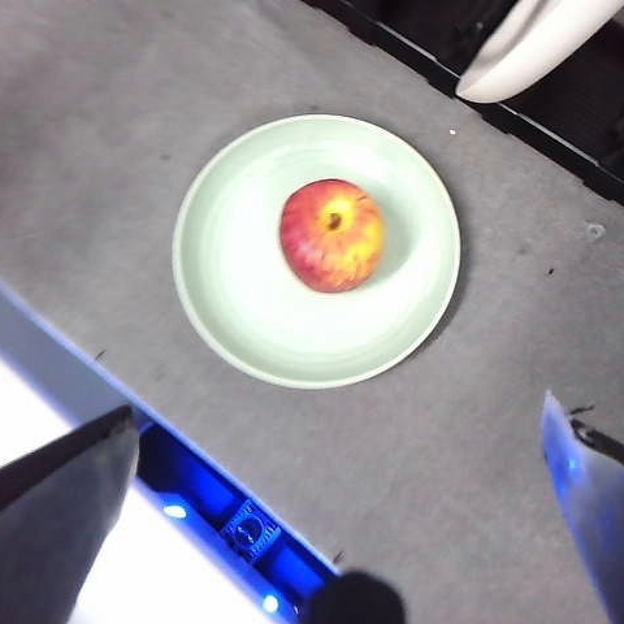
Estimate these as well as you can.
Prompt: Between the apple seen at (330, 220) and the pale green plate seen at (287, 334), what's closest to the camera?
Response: The apple is in front.

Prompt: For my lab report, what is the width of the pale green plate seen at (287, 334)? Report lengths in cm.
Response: It's about 20 cm across.

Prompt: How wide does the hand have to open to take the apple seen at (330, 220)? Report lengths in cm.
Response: About 7 cm.

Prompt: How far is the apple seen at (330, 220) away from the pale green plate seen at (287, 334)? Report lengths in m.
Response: The distance is about 0.10 m.

